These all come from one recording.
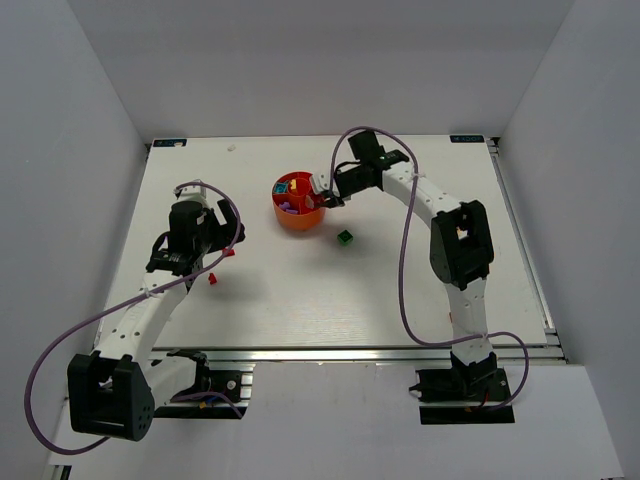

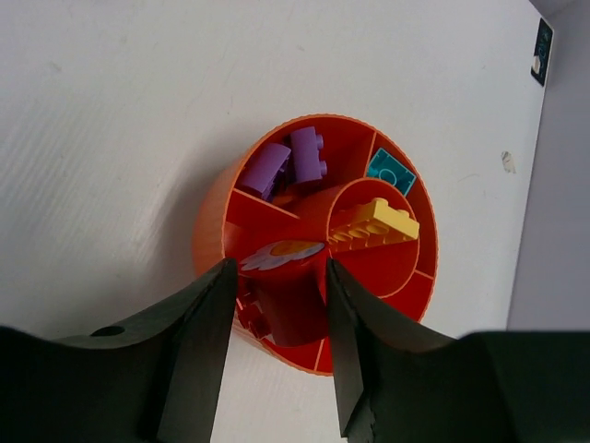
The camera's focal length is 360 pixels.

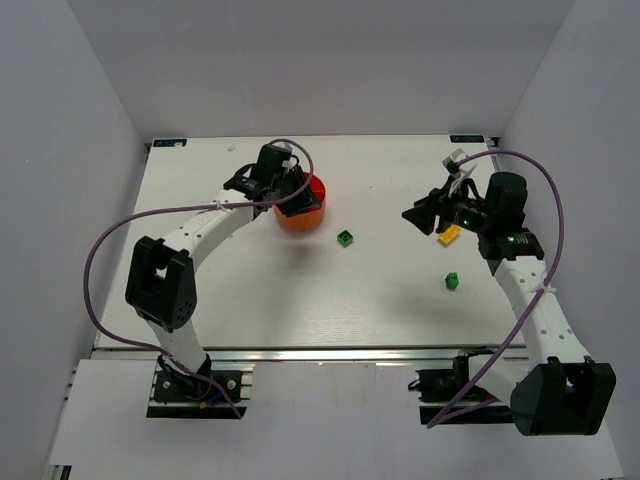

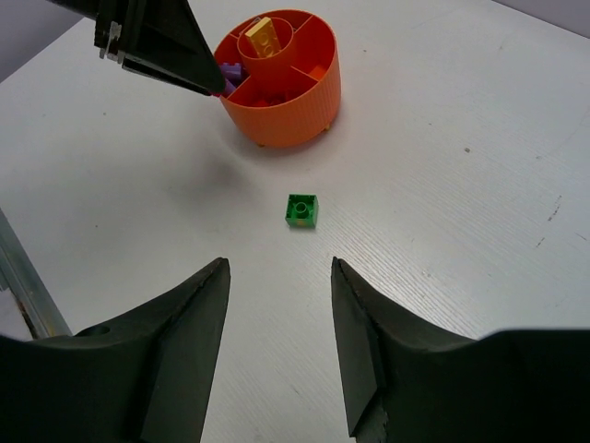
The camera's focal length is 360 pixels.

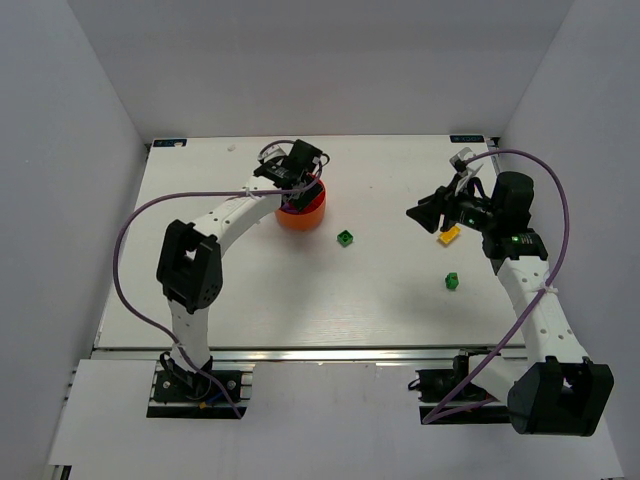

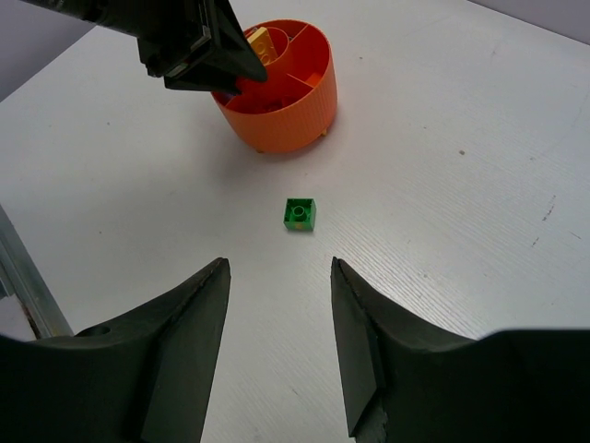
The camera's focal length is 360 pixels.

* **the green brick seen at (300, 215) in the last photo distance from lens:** 41.3 cm
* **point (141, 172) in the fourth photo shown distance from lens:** 50.5 cm
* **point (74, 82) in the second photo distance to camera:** 23.2 cm
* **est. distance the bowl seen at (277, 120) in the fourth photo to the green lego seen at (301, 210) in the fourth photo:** 10.5 cm
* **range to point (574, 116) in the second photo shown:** 45.8 cm
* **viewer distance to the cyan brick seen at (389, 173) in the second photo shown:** 23.4 cm
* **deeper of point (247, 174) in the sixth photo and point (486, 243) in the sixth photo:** point (247, 174) in the sixth photo
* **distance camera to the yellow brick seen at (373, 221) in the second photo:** 18.6 cm
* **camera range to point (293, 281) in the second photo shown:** 14.6 cm
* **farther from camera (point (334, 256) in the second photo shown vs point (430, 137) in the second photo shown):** point (430, 137) in the second photo shown
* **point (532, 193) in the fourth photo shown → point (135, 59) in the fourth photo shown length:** 40.1 cm
